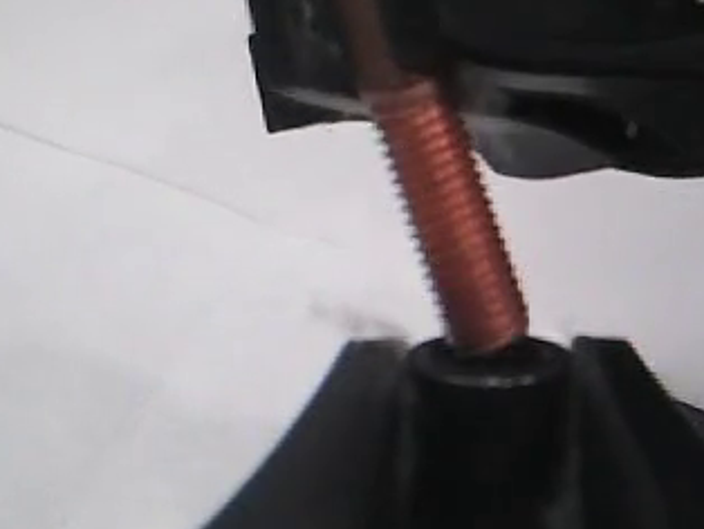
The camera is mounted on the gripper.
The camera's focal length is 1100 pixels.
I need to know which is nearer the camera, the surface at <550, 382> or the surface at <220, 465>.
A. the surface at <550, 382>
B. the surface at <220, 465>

A. the surface at <550, 382>

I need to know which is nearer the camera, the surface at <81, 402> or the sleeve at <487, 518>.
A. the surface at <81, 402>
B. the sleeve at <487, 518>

B. the sleeve at <487, 518>

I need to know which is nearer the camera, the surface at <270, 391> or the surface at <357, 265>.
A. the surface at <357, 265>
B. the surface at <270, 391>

B. the surface at <270, 391>

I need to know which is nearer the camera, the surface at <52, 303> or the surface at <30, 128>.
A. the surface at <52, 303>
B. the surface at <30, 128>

A. the surface at <52, 303>

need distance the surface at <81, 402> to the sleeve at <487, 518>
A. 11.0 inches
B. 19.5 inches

B. 19.5 inches

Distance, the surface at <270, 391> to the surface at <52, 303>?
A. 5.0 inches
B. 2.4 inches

A. 5.0 inches

